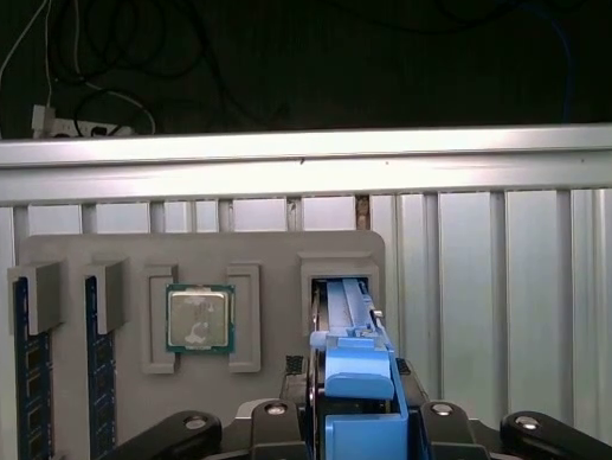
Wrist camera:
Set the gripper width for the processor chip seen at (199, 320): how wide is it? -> Approx. 3.7cm
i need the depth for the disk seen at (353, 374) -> Approx. 12.2cm
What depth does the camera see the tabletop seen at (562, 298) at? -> Approx. 27.9cm
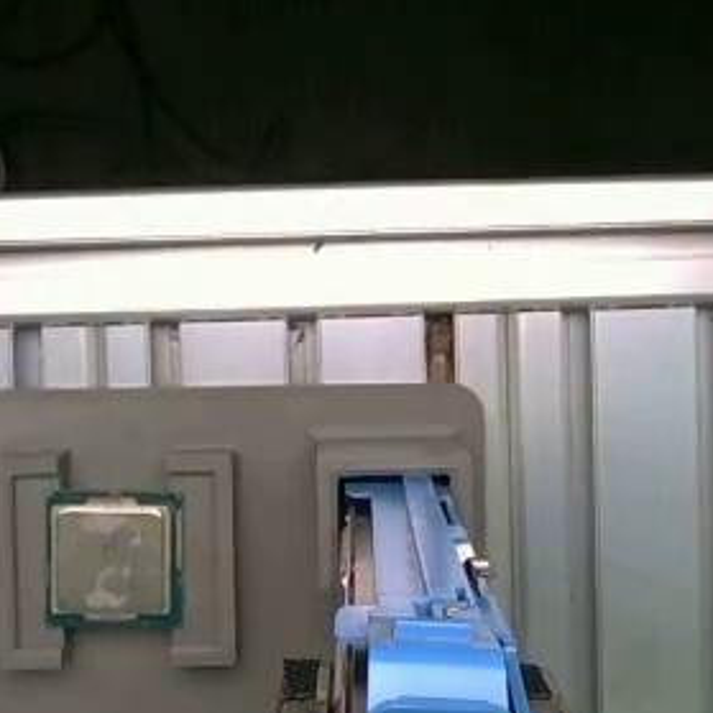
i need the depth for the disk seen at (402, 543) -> Approx. 19.8cm
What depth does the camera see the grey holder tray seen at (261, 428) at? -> Approx. 28.6cm
